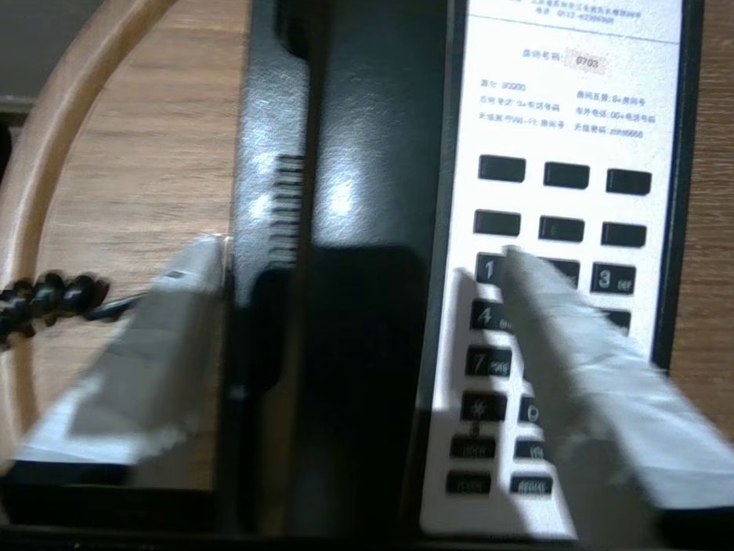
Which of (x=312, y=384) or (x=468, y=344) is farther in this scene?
(x=468, y=344)

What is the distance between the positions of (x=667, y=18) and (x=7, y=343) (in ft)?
0.880

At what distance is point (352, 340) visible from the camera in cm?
12.6

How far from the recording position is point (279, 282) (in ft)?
0.386

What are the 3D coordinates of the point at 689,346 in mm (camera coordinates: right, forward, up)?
(140, 236, -31)

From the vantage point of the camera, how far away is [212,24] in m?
0.201

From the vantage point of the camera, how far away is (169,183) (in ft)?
0.651

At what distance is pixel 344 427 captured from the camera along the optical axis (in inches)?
4.54

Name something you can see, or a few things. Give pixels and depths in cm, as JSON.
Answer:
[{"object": "phone handset", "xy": [352, 229], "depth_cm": 16.3}, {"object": "keys", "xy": [564, 229], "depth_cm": 18.8}]

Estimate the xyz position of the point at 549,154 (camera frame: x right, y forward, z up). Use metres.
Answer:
(0.064, 0.187, 0.043)

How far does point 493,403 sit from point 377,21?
5.30 inches

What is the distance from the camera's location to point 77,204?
190 mm

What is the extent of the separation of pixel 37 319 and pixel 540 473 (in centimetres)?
19.0

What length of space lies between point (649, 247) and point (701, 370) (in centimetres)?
8.1

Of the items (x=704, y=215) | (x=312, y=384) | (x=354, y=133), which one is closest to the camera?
(x=312, y=384)

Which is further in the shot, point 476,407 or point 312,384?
point 476,407

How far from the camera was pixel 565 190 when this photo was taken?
0.189 meters

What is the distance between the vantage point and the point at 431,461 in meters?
0.177
